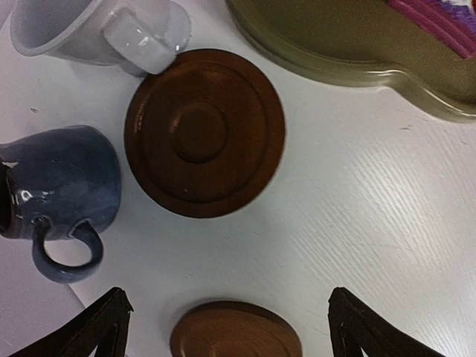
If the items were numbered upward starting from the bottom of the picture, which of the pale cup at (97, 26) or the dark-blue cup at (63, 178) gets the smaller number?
The dark-blue cup.
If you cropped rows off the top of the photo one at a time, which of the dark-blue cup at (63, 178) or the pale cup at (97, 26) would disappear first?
The pale cup.
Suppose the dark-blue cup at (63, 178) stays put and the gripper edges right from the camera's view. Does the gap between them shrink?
No.
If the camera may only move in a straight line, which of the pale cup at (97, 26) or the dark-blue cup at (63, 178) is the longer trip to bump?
The dark-blue cup.
